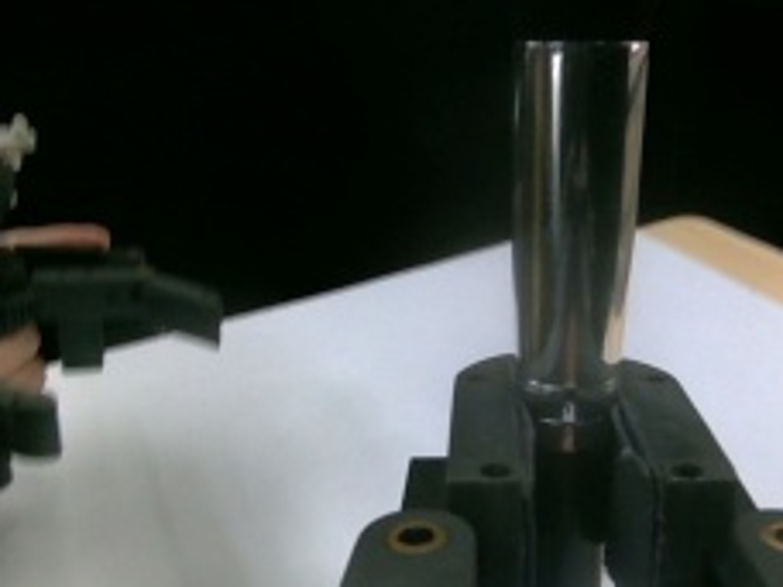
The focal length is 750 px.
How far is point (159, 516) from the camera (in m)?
0.385
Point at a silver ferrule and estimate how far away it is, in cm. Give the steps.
Pixel: (582, 77)
Endpoints: (573, 421), (581, 43)
Size in pixels = √((581 − 573)² + (421 − 43)²) = 378 px
True size ≈ 4.2 cm
Depth = focal length × true size ÷ size in pixels = 750 × 4.2 ÷ 378 = 8.3 cm
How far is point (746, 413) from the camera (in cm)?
41.2
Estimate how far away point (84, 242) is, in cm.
34.7
